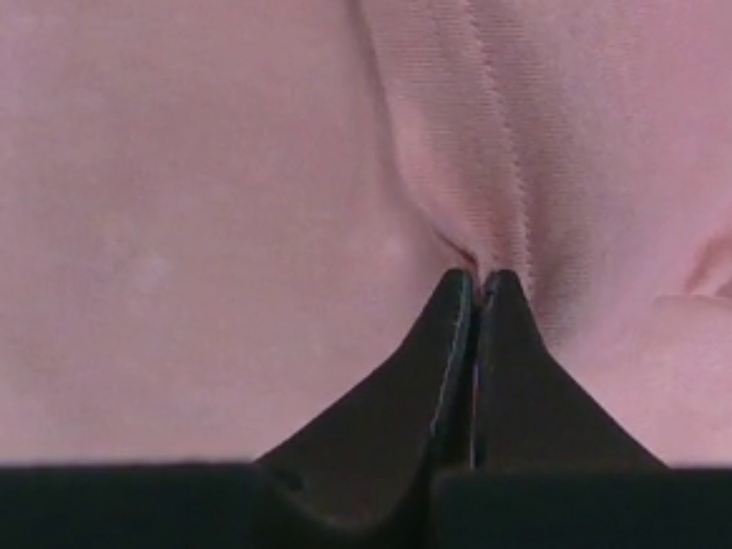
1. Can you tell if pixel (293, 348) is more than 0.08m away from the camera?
Yes
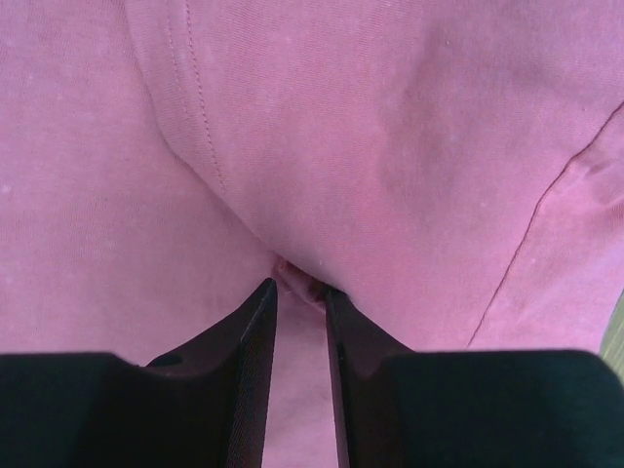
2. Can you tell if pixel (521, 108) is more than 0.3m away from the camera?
No
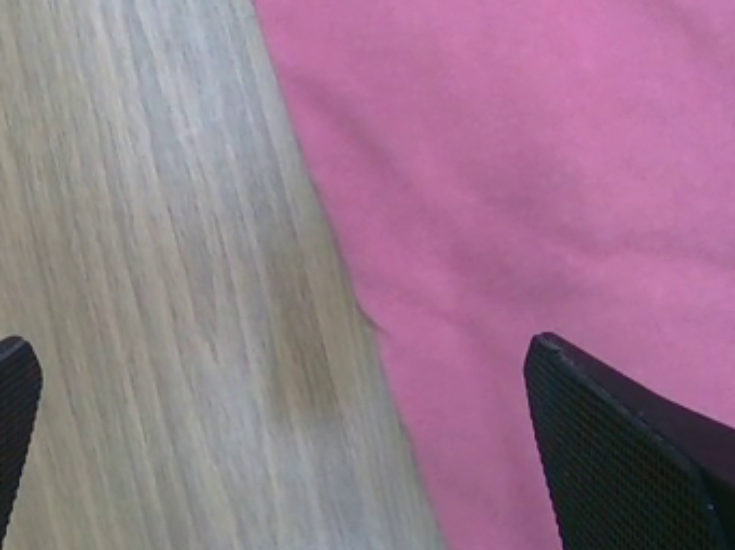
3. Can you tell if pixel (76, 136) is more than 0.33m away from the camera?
No
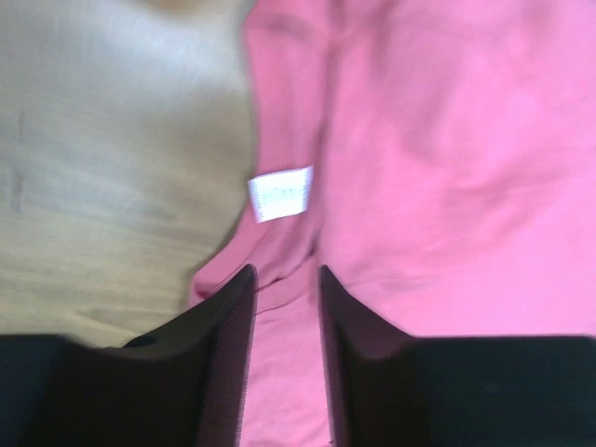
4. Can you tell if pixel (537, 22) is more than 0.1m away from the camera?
Yes
